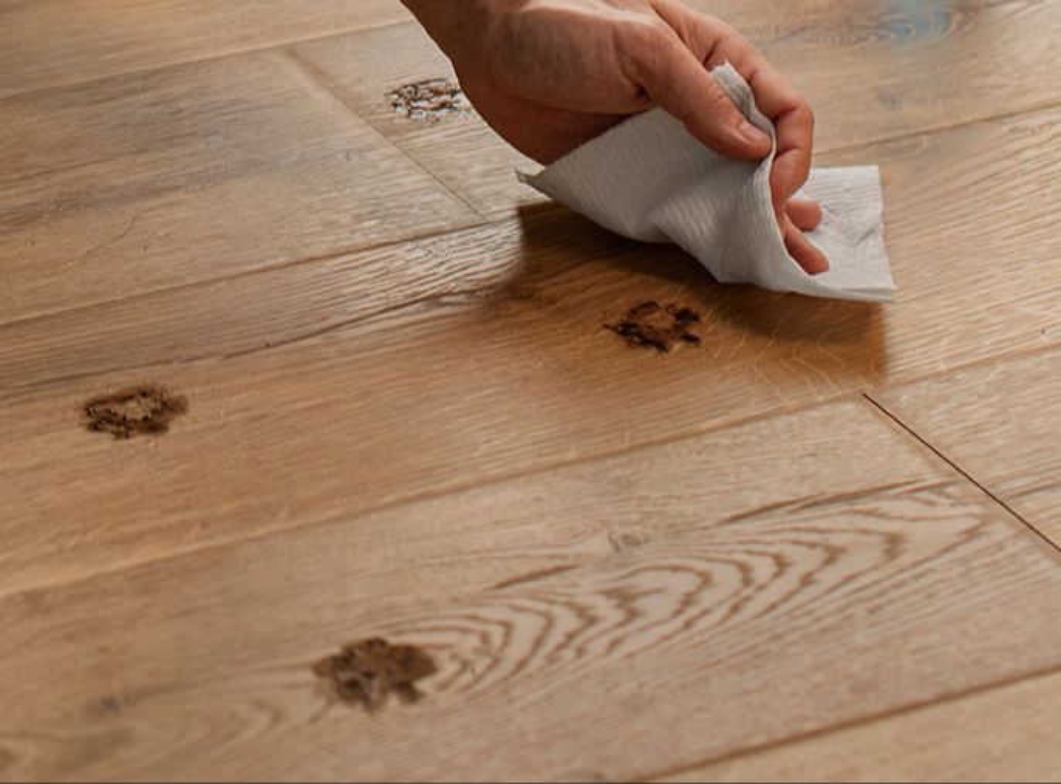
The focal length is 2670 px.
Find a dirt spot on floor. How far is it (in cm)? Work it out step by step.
Location: (375, 673)
Endpoints: (316, 674), (436, 668)
Apparent span = √((436 - 316)² + (674 - 668)²) = 120 px
True span ≈ 5.3 cm
Distance from the camera = focal length × true span / apparent span = 2670 × 5.3 / 120 = 117.9 cm
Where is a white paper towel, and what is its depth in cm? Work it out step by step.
Location: (723, 203)
Endpoints: (518, 172), (887, 252)
Apparent span = √((887 - 518)² + (252 - 172)²) = 378 px
True span ≈ 20.6 cm
Distance from the camera = focal length × true span / apparent span = 2670 × 20.6 / 378 = 145.5 cm
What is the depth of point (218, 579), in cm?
123.9
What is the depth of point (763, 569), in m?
1.224
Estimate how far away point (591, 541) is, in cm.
124.7
